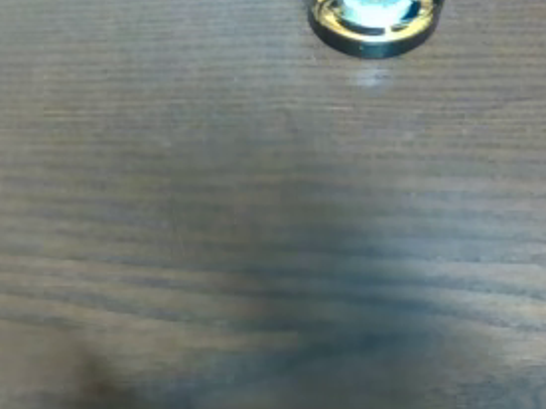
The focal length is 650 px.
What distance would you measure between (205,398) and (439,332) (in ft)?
0.218

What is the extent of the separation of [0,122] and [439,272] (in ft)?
0.506

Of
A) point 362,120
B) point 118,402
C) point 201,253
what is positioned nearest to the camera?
point 118,402

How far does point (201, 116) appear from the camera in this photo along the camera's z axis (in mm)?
220

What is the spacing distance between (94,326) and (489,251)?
4.58 inches

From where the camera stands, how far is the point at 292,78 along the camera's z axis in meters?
0.228

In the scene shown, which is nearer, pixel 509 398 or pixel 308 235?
pixel 509 398

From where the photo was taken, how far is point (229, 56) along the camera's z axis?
0.233 metres

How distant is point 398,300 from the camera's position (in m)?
0.187

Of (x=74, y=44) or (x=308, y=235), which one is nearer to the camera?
(x=308, y=235)

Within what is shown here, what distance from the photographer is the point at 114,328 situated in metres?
0.182

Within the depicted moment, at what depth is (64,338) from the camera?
18.1 centimetres

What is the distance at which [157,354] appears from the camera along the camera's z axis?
0.179 metres

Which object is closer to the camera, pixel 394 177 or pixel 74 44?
pixel 394 177

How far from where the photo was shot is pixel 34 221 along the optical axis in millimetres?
200

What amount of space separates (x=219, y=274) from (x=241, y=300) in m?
0.011

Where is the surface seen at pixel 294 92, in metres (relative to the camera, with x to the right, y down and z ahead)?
(0.006, -0.038, 0.225)

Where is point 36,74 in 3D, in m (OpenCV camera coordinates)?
(-0.088, -0.048, 0.230)

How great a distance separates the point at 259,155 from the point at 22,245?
81mm

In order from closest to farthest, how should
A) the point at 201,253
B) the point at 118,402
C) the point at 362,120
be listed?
the point at 118,402 < the point at 201,253 < the point at 362,120

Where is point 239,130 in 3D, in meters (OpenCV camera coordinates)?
(-0.012, -0.025, 0.217)

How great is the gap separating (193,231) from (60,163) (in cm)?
5.3

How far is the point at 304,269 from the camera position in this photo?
19.2cm
